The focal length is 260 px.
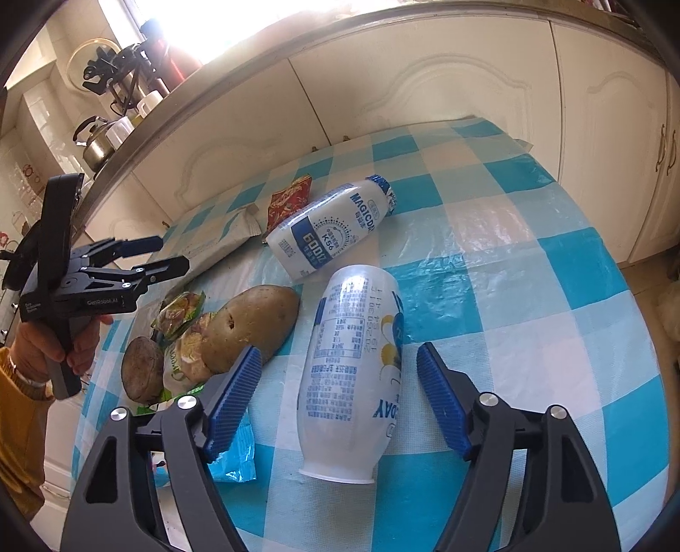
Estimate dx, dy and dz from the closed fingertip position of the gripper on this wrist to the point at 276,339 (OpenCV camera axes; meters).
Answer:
(-0.041, -0.001, 0.027)

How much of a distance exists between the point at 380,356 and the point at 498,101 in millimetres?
404

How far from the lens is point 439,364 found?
0.095 m

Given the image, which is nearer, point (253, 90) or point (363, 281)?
point (363, 281)

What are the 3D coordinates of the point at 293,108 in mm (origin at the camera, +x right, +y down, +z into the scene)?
(-72, -254, 320)

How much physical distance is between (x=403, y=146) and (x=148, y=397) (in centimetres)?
37.0

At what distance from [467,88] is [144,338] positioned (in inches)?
19.58

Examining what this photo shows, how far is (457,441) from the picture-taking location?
0.209ft

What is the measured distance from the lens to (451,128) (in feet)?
0.905

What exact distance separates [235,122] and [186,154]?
0.121m

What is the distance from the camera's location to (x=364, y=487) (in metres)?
0.091

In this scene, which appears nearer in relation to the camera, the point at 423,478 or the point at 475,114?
the point at 423,478

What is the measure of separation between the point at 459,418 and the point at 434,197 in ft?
0.589

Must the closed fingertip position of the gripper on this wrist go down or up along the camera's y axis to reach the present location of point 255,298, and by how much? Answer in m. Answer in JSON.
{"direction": "up", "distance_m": 0.026}

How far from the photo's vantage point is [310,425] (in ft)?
0.268

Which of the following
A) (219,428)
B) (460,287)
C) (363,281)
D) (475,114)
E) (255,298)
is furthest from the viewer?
(475,114)

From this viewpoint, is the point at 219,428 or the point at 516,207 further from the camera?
the point at 516,207

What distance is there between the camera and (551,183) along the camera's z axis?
158 mm

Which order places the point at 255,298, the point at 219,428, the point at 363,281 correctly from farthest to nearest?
the point at 255,298 > the point at 363,281 > the point at 219,428

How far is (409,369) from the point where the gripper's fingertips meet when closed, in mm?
34

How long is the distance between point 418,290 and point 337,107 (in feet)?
1.015

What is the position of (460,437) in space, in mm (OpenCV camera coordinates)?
(36, 47, 63)

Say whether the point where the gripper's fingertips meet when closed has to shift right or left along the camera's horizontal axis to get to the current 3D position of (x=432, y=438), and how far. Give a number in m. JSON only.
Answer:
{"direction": "right", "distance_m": 0.039}

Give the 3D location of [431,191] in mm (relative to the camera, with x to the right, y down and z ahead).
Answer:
(76, -77, 206)

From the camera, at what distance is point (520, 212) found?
155 mm

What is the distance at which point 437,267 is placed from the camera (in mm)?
155

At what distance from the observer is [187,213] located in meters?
0.455
